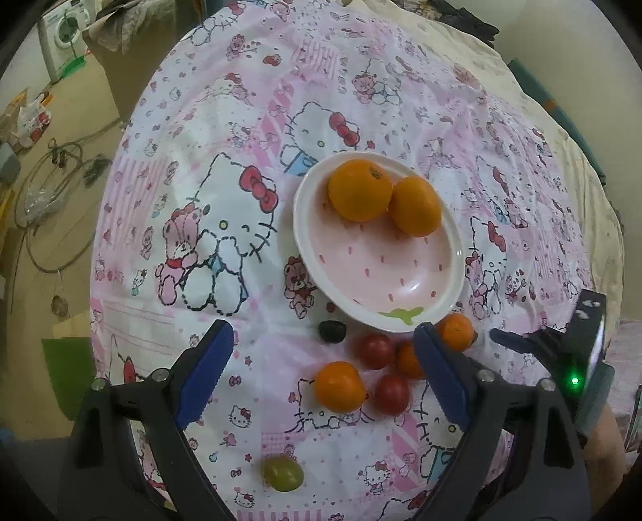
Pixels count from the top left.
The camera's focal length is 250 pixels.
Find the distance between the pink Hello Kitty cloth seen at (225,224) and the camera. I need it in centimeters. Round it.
Its depth is about 19cm.
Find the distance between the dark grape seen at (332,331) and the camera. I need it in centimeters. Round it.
Its depth is about 20cm.
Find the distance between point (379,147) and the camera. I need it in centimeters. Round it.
Its depth is about 29cm.
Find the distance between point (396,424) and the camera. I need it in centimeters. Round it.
Its depth is about 18cm.
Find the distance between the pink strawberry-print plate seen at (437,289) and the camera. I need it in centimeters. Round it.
Its depth is about 24cm.
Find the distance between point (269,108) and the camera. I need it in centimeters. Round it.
Its depth is about 25cm.
